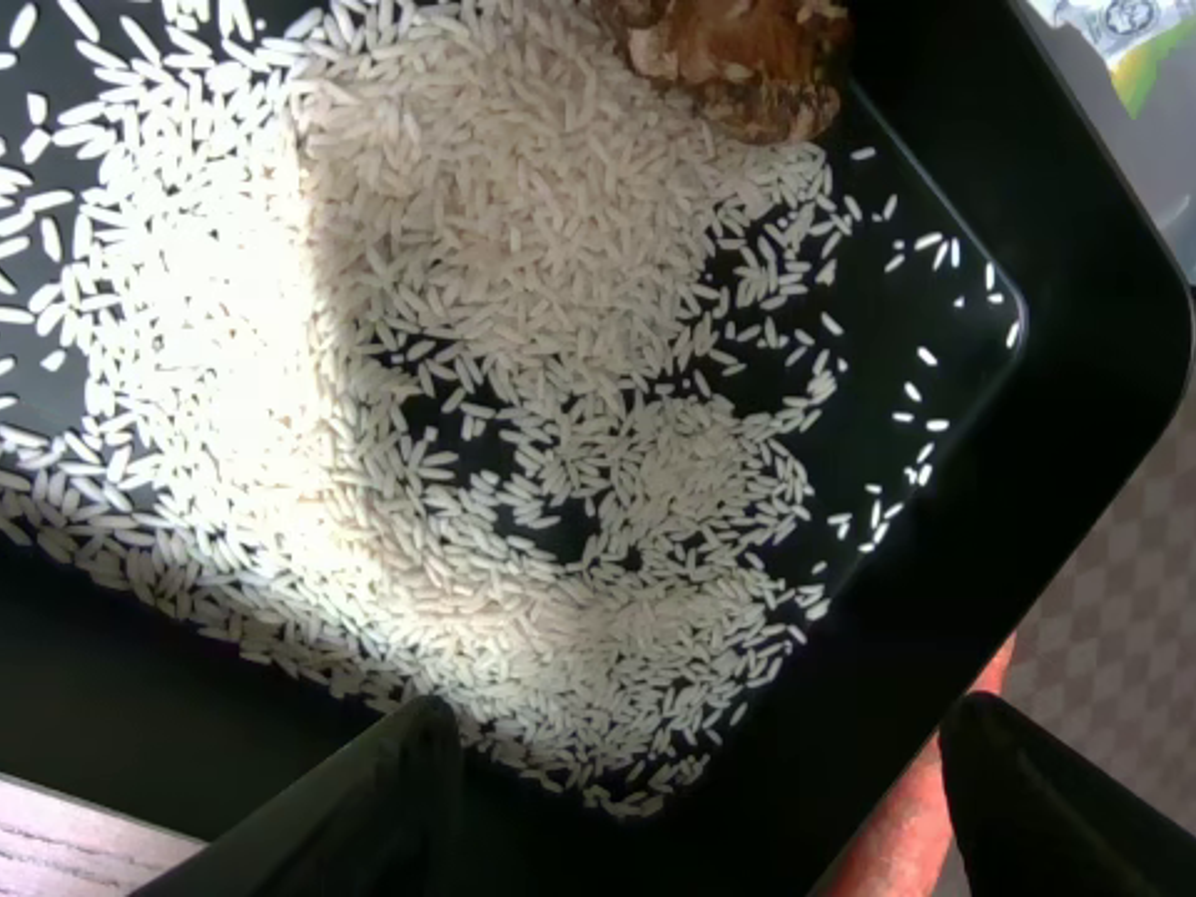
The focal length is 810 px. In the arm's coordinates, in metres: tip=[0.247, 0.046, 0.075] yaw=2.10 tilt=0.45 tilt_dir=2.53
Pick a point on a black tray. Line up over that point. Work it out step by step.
Black tray: at (68, 693)
Going straight down, the gripper lands at: (537, 511)
Gap right in the picture ≈ -0.078 m
Gap up in the picture ≈ -0.012 m
Picture right, in the arm's axes = (cos(yaw), sin(yaw)) = (cos(2.10), sin(2.10)) = (-0.505, 0.863)
Picture up, in the arm's axes = (-sin(yaw), cos(yaw)) = (-0.863, -0.505)
Move = gap right × picture right + gap up × picture up = -0.078 × (-0.505, 0.863) + (-0.012) × (-0.863, -0.505) = (0.050, -0.061) m
New position = tip + move = (0.247, 0.046) + (0.050, -0.061) = (0.297, -0.015) m
Length of the move = √(0.050² + (-0.061)²) = 0.079 m
Lined up before moving (within 0.02 m)? 0.079 ≥ 0.02, so no
